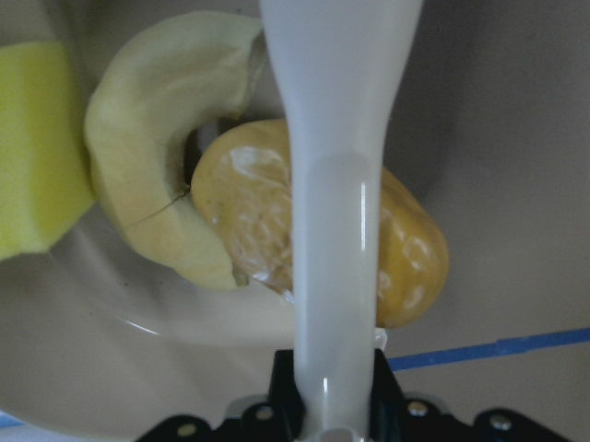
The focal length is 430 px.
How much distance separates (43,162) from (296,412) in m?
0.118

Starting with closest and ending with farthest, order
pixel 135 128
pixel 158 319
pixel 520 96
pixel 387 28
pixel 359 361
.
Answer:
pixel 387 28 → pixel 359 361 → pixel 135 128 → pixel 520 96 → pixel 158 319

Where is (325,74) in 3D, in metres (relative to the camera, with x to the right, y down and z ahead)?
(0.006, -0.035, 0.103)

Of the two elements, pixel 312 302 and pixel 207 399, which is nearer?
pixel 312 302

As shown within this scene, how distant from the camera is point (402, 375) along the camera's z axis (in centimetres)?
24.0

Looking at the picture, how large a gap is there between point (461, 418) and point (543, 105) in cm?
18.5

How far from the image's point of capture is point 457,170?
0.188m

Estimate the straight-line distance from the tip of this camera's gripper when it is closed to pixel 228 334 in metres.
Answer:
0.080

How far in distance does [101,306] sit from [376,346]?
14.6 centimetres

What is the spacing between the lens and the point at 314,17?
0.098 metres

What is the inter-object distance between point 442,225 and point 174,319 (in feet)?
0.469

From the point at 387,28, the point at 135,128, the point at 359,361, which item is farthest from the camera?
the point at 135,128

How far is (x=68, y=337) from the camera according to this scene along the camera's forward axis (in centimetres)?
22.3

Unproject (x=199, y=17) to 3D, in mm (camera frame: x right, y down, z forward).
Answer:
(-34, -67, 142)

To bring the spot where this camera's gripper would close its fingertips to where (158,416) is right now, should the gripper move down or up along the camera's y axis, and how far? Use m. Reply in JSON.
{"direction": "down", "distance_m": 0.047}

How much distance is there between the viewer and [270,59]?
11.1 centimetres

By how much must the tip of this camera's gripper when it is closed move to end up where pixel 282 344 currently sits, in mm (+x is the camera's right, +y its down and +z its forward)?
(-20, 6, 63)

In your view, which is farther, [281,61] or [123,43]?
[123,43]

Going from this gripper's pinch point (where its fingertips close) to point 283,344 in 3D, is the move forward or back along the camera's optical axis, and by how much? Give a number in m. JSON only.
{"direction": "forward", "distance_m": 0.063}

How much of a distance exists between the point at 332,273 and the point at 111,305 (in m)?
0.153

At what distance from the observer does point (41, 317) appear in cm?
21.7

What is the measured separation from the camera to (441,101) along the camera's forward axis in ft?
0.574

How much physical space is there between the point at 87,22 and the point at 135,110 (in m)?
0.046

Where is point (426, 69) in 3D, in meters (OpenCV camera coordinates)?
(0.050, -0.059, 0.169)

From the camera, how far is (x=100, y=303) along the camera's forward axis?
0.220 m

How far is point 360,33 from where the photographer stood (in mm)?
99

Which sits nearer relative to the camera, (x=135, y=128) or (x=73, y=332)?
(x=135, y=128)
